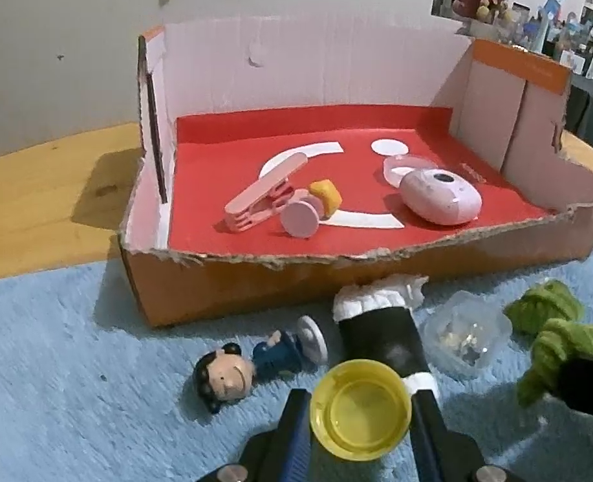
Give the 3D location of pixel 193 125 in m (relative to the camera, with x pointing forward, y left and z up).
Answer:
(0.318, 0.088, 0.098)

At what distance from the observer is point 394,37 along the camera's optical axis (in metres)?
0.31

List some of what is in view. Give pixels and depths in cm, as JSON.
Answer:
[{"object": "yellow cap", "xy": [361, 409], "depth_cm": 10.6}]

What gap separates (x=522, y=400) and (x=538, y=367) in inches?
0.77

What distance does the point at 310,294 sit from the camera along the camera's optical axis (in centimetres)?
17.0

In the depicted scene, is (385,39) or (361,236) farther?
(385,39)

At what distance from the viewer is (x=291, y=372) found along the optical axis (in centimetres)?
15.1

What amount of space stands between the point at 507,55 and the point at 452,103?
83mm

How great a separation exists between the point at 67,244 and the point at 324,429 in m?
0.21

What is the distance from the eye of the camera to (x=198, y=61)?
0.29 meters

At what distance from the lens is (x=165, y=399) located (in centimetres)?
14.3

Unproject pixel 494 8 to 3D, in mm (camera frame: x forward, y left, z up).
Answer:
(1089, -633, 846)

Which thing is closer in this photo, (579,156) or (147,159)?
(147,159)

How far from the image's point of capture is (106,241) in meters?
0.23

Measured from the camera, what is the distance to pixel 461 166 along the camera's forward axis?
1.013 ft

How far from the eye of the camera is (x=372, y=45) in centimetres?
31.6

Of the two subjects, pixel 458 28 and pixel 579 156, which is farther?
pixel 458 28

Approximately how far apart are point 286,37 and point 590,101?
0.80m
